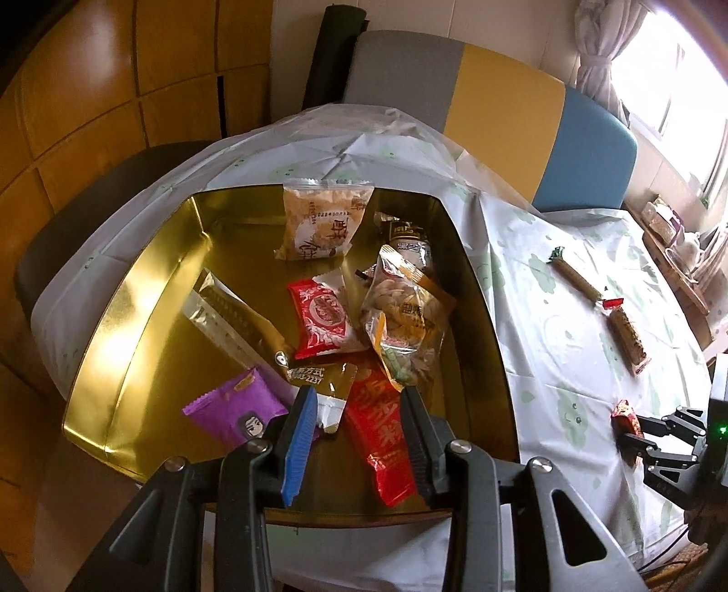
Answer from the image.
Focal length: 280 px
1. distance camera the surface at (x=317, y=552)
About 4.9 in.
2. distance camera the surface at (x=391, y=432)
About 6.2 in.
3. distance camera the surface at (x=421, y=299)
About 7.5 in.
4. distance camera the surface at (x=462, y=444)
About 3.0 in.
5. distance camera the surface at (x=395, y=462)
About 5.9 in.
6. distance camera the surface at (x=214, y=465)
About 2.7 in.
